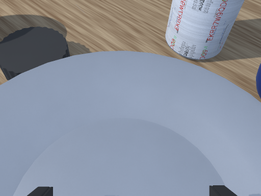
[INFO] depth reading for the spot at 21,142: 14.7 cm
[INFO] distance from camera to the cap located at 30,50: 18.3 cm
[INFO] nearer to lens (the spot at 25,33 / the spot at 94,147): the spot at 94,147
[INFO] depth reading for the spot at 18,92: 15.6 cm
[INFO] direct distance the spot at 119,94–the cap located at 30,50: 7.8 cm
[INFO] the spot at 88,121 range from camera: 16.3 cm
